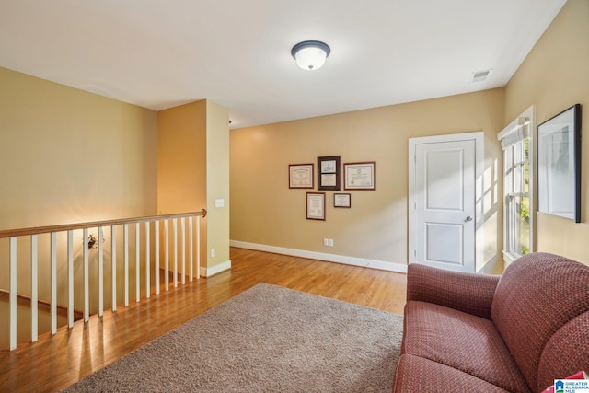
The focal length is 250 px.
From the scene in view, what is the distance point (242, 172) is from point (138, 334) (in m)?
3.53

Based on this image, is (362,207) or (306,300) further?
(362,207)

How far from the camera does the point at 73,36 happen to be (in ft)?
6.87

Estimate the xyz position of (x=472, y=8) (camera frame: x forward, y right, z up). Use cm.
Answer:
(178, 127, 134)

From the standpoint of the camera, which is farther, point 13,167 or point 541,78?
point 13,167

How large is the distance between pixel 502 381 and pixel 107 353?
2.48 metres

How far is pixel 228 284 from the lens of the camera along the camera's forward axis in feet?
10.8

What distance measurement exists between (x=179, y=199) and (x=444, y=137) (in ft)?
13.0

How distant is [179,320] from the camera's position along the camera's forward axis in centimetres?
239

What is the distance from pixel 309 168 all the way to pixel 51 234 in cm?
342

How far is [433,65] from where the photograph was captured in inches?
102

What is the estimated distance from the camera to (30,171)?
112 inches

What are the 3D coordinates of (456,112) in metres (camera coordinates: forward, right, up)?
(3.38, 2.20, 1.13)

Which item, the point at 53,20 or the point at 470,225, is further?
the point at 470,225

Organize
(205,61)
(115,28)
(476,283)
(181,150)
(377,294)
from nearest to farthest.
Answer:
(476,283)
(115,28)
(205,61)
(377,294)
(181,150)

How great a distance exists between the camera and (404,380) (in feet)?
3.28

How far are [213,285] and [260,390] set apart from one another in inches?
76.5

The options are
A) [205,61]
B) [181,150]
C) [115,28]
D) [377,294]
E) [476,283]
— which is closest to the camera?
[476,283]

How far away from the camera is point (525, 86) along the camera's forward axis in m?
2.41

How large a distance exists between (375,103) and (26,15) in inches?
146

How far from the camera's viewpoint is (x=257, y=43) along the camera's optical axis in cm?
220

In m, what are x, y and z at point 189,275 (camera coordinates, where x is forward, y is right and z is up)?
(3.60, -1.52, -1.14)

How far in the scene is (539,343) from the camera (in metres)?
1.00
